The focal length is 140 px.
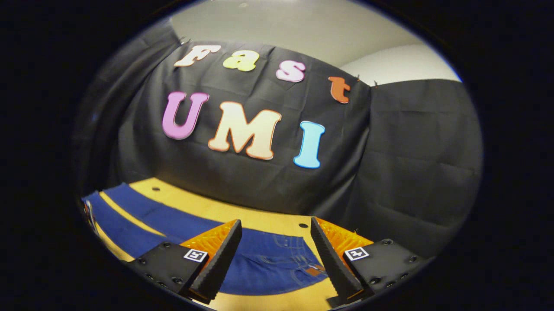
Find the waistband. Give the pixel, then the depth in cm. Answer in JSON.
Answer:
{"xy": [298, 251], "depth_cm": 41.6}

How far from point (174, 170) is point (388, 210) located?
4.196 feet

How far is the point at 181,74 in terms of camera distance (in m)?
0.525

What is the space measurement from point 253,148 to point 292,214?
20.19 inches

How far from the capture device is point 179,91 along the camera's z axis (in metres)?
0.543

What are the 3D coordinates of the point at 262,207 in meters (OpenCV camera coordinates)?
(-0.087, 0.319, 0.740)

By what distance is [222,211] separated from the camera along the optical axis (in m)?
0.603

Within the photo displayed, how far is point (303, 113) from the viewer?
2.322ft

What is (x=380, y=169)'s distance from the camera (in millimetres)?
711

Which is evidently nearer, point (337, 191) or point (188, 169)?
point (188, 169)

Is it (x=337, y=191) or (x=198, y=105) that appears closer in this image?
(x=198, y=105)

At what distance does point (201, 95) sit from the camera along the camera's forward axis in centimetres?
57.7

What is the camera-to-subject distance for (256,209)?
739mm

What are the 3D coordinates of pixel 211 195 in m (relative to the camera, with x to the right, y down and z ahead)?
(-0.361, 0.226, 0.674)

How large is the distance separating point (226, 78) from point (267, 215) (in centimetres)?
89.1

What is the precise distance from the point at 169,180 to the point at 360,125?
1286 millimetres

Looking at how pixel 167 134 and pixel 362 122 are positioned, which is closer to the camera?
pixel 167 134

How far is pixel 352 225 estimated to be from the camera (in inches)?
30.15
